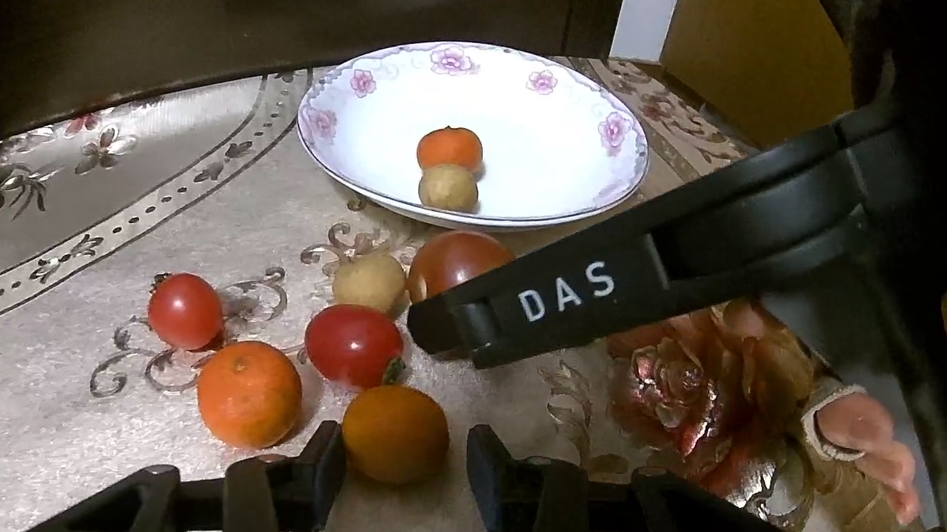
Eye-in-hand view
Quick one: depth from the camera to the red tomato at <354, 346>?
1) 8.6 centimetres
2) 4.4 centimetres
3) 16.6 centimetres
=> 3
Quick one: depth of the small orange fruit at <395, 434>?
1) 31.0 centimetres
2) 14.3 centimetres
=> 2
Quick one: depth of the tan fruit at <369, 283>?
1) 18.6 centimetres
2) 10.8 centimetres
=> 1
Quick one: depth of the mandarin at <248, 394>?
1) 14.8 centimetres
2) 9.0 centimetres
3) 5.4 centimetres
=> 1
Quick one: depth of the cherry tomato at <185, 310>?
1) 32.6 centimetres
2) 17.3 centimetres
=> 2
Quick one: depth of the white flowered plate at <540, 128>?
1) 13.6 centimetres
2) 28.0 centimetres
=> 2
